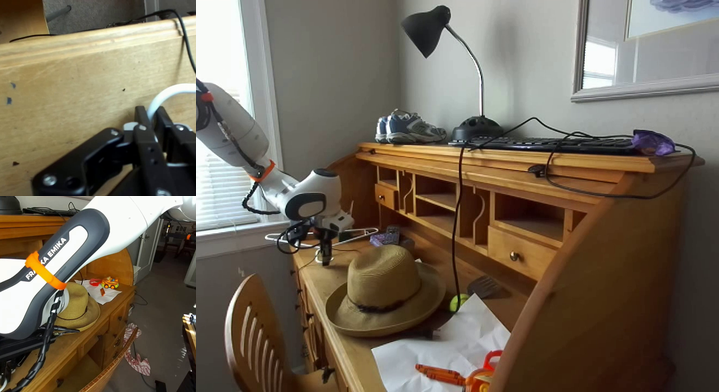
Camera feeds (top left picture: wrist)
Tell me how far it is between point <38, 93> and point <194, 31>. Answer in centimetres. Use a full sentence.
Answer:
The real-world distance between point <38, 93> and point <194, 31> is approximately 14.2 cm.
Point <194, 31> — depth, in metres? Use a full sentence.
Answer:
Point <194, 31> lies at roughly 0.171 m from the camera.
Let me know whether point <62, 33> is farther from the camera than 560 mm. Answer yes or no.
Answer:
Yes.
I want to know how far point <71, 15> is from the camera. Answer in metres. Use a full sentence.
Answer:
The estimated depth of point <71, 15> from the camera is 0.841 m.
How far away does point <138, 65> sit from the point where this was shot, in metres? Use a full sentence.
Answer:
Along the camera's viewing axis, point <138, 65> is 0.163 m out.
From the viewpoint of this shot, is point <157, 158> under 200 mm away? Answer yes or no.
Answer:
Yes.
